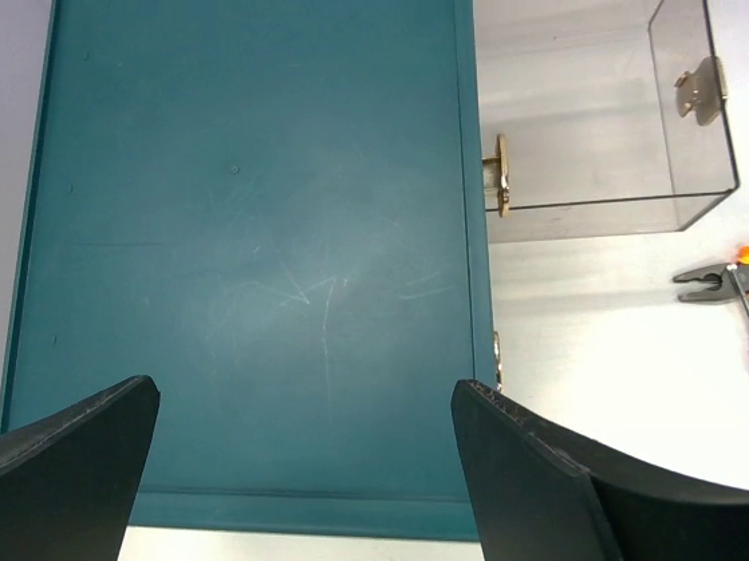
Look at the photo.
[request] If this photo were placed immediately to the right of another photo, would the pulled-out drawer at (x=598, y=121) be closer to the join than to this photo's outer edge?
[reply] No
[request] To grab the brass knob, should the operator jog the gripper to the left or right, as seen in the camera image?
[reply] Right
